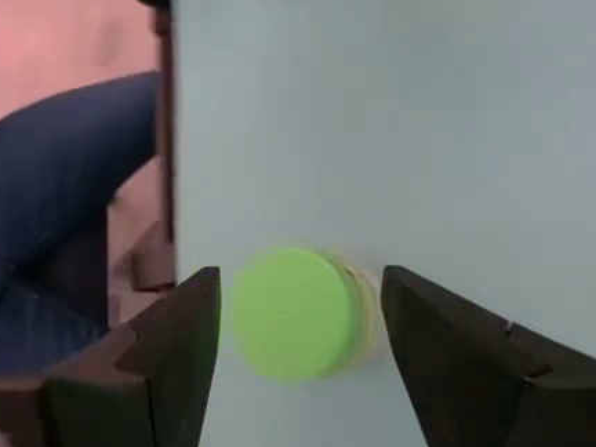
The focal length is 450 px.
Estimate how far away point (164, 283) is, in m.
0.277
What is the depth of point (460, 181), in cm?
21.8
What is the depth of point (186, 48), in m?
0.309
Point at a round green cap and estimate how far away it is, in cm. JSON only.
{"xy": [297, 305], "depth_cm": 14.3}
